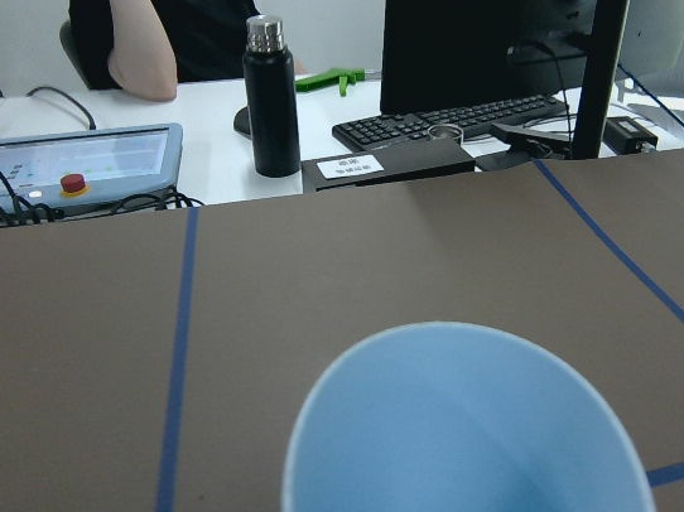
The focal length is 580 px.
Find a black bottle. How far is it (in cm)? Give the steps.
Location: (269, 58)
Opposite edges: (264, 15), (276, 176)
Apparent span = sqrt((276 - 264)^2 + (176 - 15)^2) = 161 px
Actual span ≈ 23.0 cm
Distance from the camera = focal length * actual span / apparent span = 580 * 23.0 / 161 = 82.9 cm
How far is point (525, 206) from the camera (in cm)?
62.3
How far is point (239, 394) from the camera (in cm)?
40.7
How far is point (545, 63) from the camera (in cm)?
79.4
